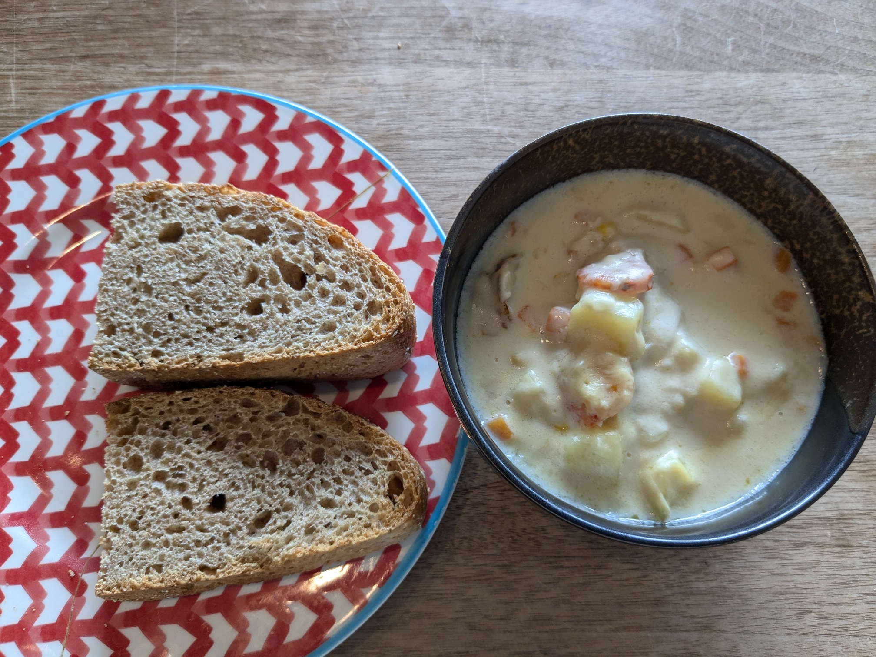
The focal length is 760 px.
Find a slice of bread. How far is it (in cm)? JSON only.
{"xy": [244, 489], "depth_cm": 30.1}
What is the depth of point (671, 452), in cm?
26.4
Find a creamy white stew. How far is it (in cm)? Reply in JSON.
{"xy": [640, 346], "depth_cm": 26.0}
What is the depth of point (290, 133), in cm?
32.9
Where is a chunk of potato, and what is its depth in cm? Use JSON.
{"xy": [608, 322], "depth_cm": 25.7}
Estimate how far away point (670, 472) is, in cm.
26.1
